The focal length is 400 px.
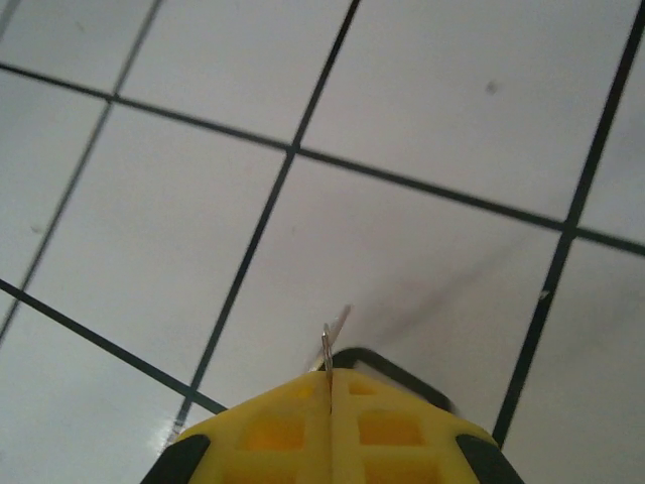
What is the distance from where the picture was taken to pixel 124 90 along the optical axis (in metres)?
0.187

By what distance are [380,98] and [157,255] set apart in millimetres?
108

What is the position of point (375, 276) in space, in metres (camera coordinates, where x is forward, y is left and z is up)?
(0.137, -0.018, -0.010)

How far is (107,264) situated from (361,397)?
0.452 feet

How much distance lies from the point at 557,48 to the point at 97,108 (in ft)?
0.646

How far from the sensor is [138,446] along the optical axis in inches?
5.84

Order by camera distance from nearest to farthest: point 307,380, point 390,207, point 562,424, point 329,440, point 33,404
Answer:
point 329,440 < point 307,380 < point 562,424 < point 390,207 < point 33,404

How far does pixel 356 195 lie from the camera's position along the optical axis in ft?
0.475

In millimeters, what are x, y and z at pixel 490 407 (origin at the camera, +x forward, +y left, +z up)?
(120, -51, -49)

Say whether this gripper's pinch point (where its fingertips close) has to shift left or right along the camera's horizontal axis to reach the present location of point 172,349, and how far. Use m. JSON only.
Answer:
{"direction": "left", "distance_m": 0.060}

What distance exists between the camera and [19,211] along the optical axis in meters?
0.190

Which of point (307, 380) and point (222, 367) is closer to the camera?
point (307, 380)

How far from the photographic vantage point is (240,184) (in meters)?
0.159

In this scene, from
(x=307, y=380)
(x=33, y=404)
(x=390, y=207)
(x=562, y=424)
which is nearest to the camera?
(x=307, y=380)

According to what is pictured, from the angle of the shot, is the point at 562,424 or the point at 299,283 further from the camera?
the point at 299,283

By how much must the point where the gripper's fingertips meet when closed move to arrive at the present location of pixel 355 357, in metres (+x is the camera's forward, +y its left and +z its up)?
(0.040, -0.009, -0.003)

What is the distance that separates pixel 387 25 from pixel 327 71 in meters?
0.029

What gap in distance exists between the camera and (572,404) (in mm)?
114

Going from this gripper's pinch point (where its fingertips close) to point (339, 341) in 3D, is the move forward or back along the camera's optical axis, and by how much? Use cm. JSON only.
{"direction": "forward", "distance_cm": 4.3}

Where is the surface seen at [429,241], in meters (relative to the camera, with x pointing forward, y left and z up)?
(0.134, -0.036, 0.002)

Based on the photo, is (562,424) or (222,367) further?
(222,367)

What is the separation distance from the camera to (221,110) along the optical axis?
0.169 metres

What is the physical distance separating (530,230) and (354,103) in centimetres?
7.8

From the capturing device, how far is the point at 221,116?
16.9 cm

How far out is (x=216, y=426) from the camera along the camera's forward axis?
6.7 centimetres

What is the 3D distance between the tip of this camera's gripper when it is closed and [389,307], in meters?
0.048

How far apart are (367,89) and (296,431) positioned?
0.126 m
